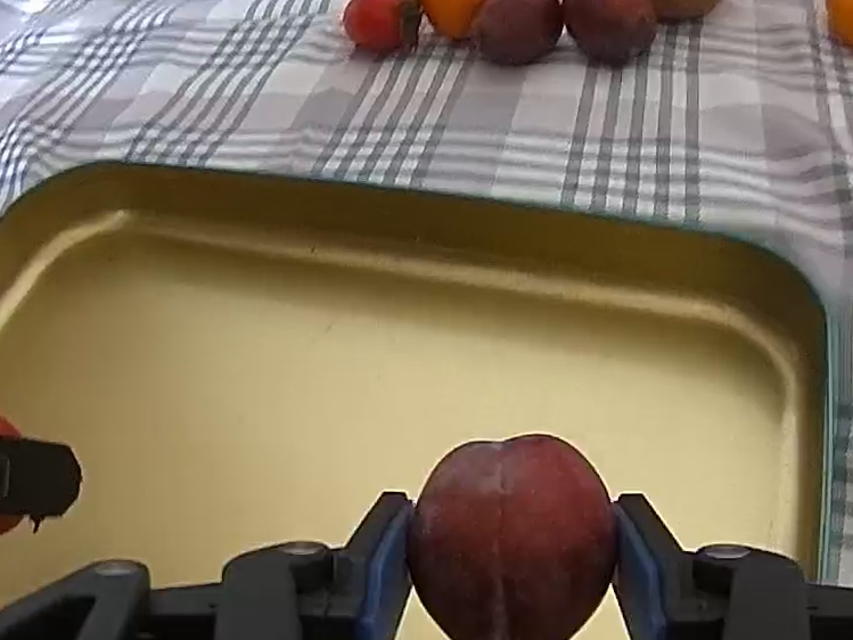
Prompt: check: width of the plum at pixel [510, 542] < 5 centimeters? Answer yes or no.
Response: yes

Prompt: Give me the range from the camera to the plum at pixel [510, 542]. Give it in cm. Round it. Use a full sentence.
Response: From where the picture was taken, the plum at pixel [510, 542] is about 12 centimeters away.

